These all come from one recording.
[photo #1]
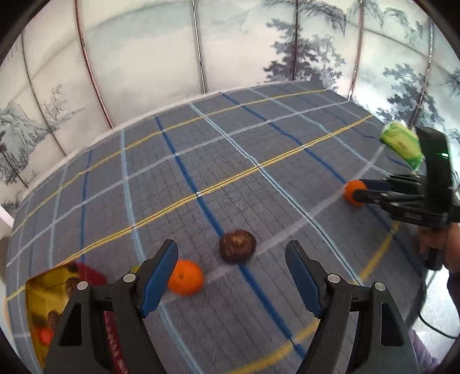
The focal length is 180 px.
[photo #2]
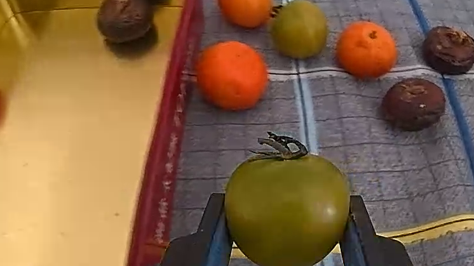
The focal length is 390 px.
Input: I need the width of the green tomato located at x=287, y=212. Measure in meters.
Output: 0.03
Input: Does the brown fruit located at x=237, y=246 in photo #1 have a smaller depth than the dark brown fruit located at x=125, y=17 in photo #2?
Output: yes
